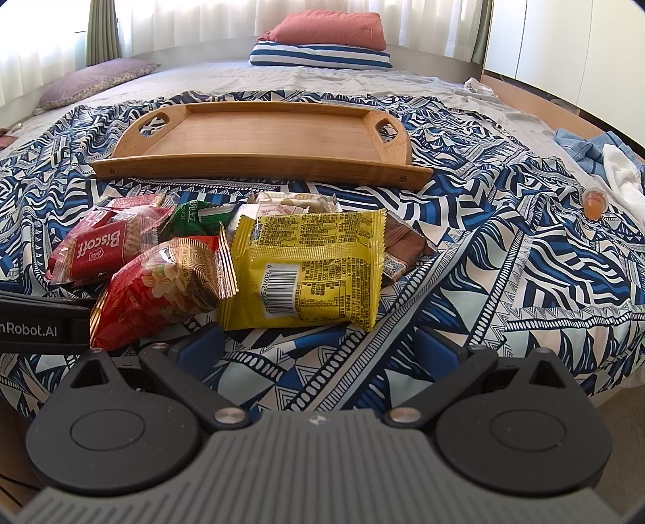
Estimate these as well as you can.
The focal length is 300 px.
Query: How far from the camera would you say the spot at x=121, y=79 is?
A. 107.5 cm
B. 188.7 cm
C. 331.3 cm
D. 61.2 cm
Result: A
Query: Tell me how far into the scene the spot at x=261, y=126 sits, measured from the camera.
A. 81.5 cm
B. 39.7 cm
C. 19.4 cm
Result: B
Query: How far back from the lens is the spot at x=294, y=194?
A. 23.7 cm
B. 5.6 cm
C. 11.5 cm
Result: A
Query: Quick one: the spot at x=564, y=300 or the spot at x=240, y=329, which is farther out from the camera?
A. the spot at x=240, y=329
B. the spot at x=564, y=300
Result: B
Query: Quick one: how much further out is the spot at x=320, y=129 than the spot at x=238, y=317?
A. 15.2 cm
B. 25.5 cm
Result: B
Query: How far does the spot at x=121, y=79 sit from the spot at x=261, y=126?
A. 205.5 cm
B. 134.1 cm
C. 87.5 cm
D. 57.1 cm
Result: B
